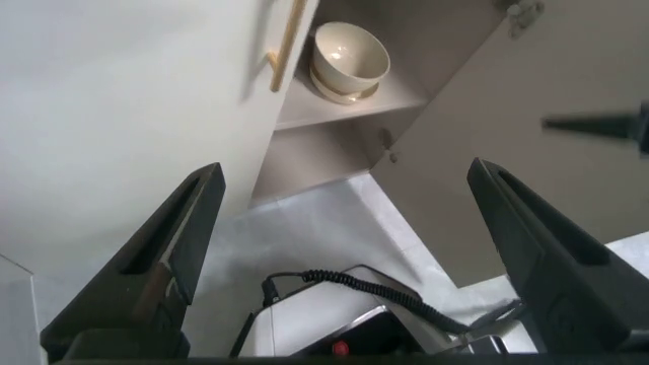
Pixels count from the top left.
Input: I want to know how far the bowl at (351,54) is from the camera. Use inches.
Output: Roughly 24.0 inches.
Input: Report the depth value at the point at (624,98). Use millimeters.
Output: Roughly 423 millimeters.
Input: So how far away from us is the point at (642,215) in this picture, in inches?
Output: Roughly 18.2 inches.
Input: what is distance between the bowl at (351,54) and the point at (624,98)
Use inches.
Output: Roughly 16.1 inches.
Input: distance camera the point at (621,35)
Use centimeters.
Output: Roughly 40.2 centimeters.
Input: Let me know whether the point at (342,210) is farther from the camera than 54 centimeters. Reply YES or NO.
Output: YES.
